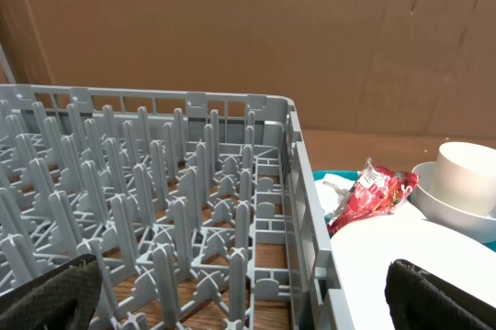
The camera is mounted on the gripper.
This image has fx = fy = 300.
> Tell me how far into the scene the red wrapper seen at (382, 189) sits, measured from the camera. [centimetres]
approximately 35.3 cm
> How far past the fingertips, in the pointing direction, is the white plate seen at (377, 241)? [centimetres]
approximately 17.8 cm
> How far is it, along the gripper's heading, from the fingertips to the small white cup seen at (478, 170)? [centimetres]
approximately 19.7 cm
> How far left or right of the fingertips is the small white cup seen at (478, 170)? [centimetres]
right: 23.7 cm
> What is the lateral distance, with direction, from the gripper tips to the red wrapper seen at (382, 189)? [centimetres]
right: 16.3 cm
